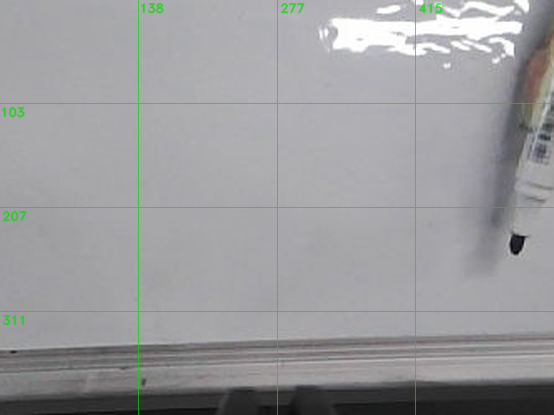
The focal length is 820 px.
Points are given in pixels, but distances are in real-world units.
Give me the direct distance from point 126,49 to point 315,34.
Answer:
6.4 cm
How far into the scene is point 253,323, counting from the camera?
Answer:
30.5 cm
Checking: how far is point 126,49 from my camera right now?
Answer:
28.1 cm
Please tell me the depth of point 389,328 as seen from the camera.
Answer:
30.8 cm
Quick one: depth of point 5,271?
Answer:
29.7 cm
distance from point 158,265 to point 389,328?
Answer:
8.9 cm
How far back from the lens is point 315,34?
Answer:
28.1 cm
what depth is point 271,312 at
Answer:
30.4 cm
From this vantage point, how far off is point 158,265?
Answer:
29.8 cm
